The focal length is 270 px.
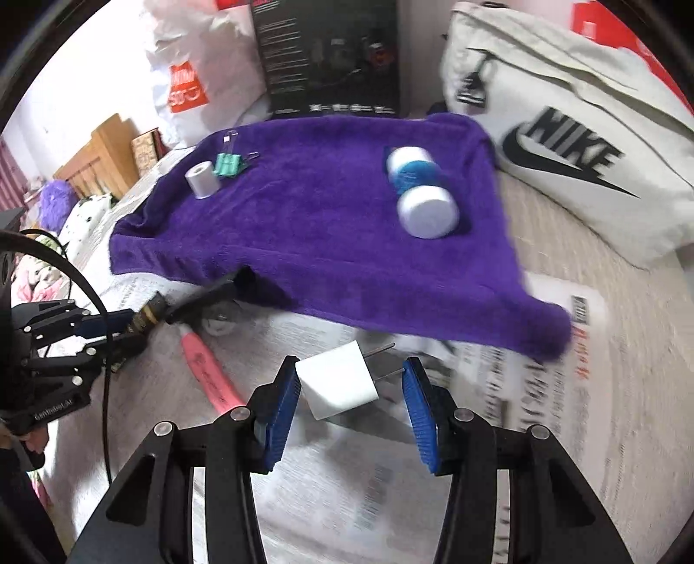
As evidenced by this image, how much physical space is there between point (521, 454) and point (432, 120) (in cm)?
29.5

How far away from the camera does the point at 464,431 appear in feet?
0.212

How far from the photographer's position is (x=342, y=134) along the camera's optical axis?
25.2cm

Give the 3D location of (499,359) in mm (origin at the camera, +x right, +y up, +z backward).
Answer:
(83, -36, -132)

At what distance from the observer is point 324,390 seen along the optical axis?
98mm

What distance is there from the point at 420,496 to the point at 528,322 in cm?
9.8

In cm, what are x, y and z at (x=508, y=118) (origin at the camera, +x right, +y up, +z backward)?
(14.7, 16.6, -17.9)

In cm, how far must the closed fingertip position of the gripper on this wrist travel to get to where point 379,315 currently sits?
3.0

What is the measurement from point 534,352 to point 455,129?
0.217 m

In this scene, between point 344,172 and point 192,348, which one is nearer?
point 192,348

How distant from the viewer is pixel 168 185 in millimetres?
230

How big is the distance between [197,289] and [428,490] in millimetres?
199

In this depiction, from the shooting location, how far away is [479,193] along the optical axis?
0.172 metres

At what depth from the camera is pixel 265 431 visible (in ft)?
0.222

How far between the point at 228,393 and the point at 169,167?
0.414m

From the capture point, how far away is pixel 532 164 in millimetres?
190

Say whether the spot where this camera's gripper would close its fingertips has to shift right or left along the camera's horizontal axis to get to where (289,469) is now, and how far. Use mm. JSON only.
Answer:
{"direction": "left", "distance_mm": 33}

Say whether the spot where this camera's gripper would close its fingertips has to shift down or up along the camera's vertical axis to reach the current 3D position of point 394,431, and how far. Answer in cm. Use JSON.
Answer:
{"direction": "down", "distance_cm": 3.1}

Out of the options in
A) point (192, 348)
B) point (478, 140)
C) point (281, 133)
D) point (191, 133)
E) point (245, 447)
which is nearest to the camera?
point (245, 447)

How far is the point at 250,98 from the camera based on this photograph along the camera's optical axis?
12.46 inches

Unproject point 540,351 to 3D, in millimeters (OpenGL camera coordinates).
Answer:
(104, -31, -120)

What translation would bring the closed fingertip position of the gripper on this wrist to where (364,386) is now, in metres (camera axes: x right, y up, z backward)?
(0.003, 0.001, 0.030)

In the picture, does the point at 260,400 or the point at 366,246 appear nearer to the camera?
the point at 260,400

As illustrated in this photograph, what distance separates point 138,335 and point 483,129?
13.66 inches

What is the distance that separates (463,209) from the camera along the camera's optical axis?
0.628 feet

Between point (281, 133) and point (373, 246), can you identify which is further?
point (281, 133)

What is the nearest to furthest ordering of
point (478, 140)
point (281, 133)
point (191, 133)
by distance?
point (478, 140), point (281, 133), point (191, 133)
